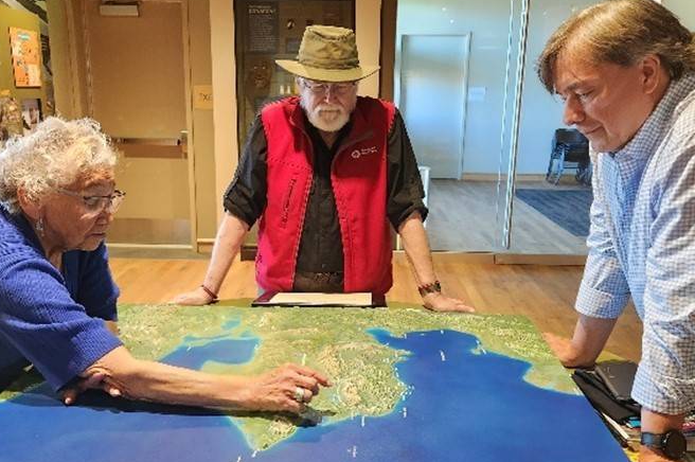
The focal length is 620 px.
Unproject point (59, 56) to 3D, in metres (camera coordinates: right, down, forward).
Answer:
(-2.26, -1.37, 4.88)

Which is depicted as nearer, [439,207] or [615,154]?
[615,154]

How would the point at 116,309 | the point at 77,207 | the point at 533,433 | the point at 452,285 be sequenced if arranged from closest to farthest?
the point at 533,433 → the point at 77,207 → the point at 116,309 → the point at 452,285

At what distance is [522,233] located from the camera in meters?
5.47

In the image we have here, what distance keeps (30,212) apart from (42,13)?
392 centimetres

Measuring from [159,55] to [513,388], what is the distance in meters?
4.58

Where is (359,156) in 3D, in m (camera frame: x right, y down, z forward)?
(0.04, -0.24, 2.01)

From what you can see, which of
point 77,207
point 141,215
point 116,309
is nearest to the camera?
point 77,207

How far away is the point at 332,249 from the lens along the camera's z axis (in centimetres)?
200

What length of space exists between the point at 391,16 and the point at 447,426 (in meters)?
3.91

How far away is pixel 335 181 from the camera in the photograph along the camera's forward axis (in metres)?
1.98

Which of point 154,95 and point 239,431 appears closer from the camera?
point 239,431

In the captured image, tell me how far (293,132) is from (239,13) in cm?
288

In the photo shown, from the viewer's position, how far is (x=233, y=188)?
203 centimetres

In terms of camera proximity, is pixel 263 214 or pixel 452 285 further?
pixel 452 285

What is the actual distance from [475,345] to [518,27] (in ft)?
13.1

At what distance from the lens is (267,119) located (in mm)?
2036

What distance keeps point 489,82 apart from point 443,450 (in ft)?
20.6

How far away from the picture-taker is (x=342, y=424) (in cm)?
115

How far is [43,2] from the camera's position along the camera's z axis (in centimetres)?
457

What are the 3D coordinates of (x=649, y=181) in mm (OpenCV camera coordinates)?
(535, -87, 1110)

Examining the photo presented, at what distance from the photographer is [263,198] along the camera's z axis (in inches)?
80.4

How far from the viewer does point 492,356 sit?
1.43 meters
